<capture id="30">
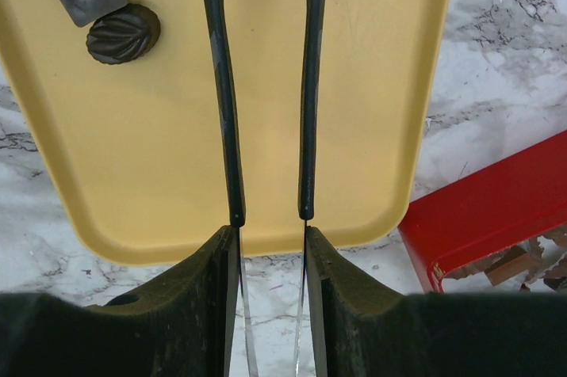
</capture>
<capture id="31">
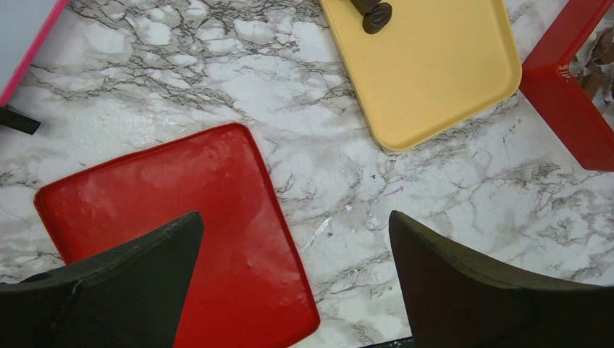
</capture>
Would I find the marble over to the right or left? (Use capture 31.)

left

